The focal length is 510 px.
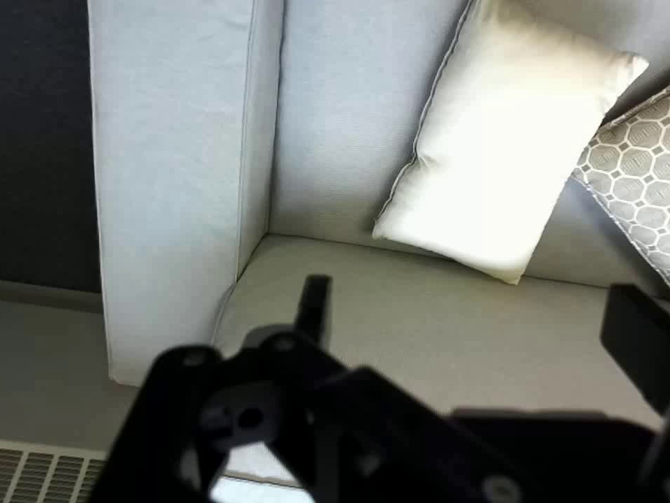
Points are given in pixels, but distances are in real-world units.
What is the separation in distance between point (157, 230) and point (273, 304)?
0.798 feet

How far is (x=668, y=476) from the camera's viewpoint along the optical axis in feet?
0.226

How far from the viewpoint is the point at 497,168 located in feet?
2.522

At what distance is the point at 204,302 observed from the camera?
947mm

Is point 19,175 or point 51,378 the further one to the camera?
point 19,175

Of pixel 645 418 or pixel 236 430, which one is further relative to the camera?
pixel 645 418

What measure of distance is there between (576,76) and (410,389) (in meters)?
0.490

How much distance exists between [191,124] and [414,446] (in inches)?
31.15

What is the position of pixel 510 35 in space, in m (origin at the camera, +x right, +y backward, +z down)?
(0.239, -0.685, -0.294)

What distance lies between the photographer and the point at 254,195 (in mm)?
885

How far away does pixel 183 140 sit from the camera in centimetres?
81.3

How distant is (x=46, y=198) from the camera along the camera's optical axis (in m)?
1.340

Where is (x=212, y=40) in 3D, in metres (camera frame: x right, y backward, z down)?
(-0.174, -0.743, -0.301)

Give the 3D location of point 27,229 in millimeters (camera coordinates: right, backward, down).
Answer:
(-795, -1376, -57)

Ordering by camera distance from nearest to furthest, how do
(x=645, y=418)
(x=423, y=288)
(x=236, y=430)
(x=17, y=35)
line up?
(x=236, y=430) → (x=645, y=418) → (x=423, y=288) → (x=17, y=35)

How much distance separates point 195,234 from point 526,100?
56.8 cm

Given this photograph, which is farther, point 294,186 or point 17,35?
point 17,35

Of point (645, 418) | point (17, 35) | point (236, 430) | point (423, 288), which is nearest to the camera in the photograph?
point (236, 430)

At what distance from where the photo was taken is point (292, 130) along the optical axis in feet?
2.909

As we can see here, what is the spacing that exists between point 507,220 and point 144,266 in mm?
628

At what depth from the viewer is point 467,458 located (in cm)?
7.3

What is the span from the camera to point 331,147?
2.924 feet

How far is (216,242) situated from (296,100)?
0.275m
